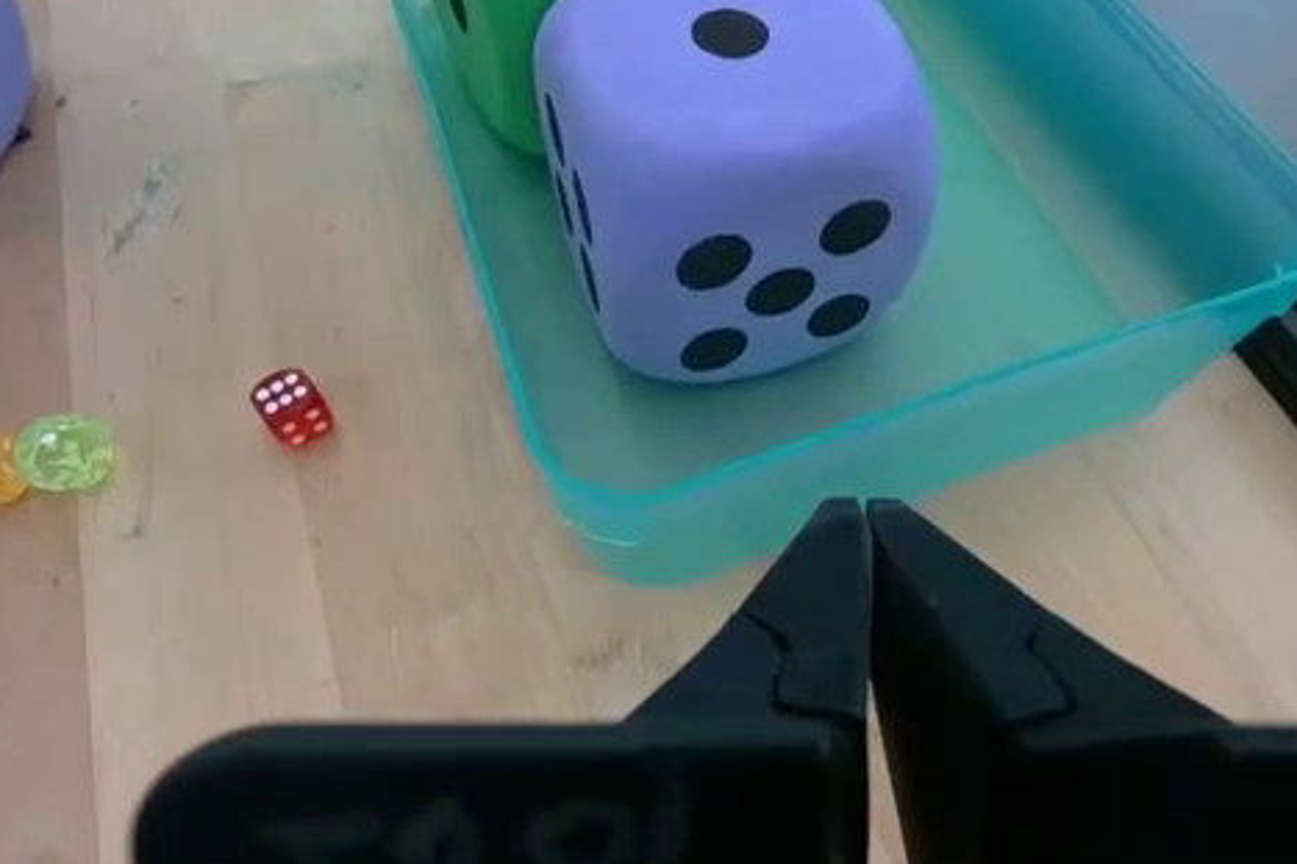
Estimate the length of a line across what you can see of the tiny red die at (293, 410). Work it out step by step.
Physical size ≈ 1.8 cm
Edge pixels: (270, 376), (313, 440)
Apparent size = √((313 - 270)² + (440 - 376)²) = 77 px
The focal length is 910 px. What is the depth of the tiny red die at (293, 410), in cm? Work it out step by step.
Distance from the camera = focal length · physical size / apparent size = 910 · 1.8 / 77 = 21.3 cm
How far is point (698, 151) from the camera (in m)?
0.175
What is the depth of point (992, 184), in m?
0.290
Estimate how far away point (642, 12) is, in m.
0.193
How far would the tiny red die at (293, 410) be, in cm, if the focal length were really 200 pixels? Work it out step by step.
Distance from the camera = focal length · physical size / apparent size = 200 · 1.8 / 77 = 4.7 cm
